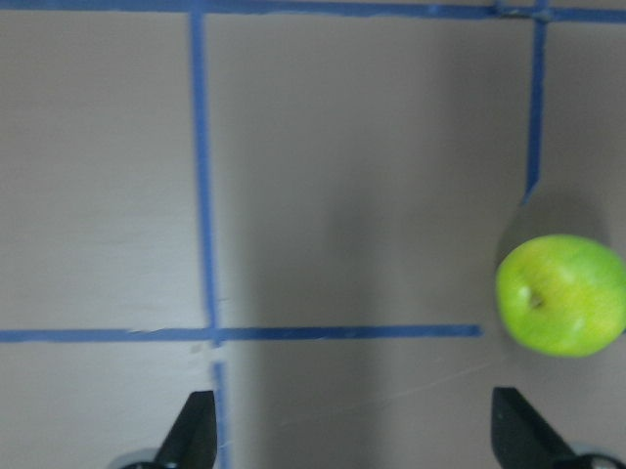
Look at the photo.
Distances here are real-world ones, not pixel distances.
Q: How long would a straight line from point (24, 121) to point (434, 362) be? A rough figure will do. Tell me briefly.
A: Close to 385mm.
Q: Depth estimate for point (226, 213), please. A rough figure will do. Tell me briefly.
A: Looks like 366mm.
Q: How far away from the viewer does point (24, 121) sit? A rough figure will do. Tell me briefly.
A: Roughly 350mm.
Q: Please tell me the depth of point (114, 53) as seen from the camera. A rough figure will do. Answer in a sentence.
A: It's roughly 344mm from the lens.
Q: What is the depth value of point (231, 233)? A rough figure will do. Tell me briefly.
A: Depth: 369mm.
